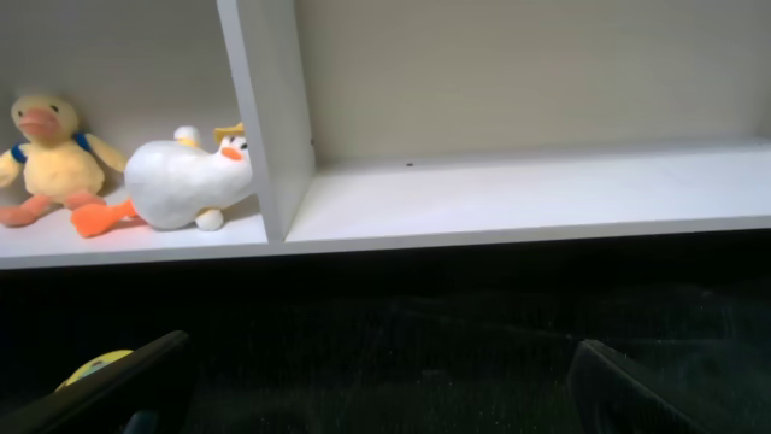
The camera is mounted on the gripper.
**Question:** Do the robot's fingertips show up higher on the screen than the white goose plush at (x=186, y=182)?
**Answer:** No.

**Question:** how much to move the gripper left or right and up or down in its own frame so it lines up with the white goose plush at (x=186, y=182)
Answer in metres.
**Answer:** Go 0.164 metres left and 0.049 metres down.

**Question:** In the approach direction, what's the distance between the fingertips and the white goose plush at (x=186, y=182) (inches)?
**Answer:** Around 8.6 inches to go.

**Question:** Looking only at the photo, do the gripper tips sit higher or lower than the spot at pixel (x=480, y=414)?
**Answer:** In the photo, the gripper tips appear higher than the spot at pixel (x=480, y=414).

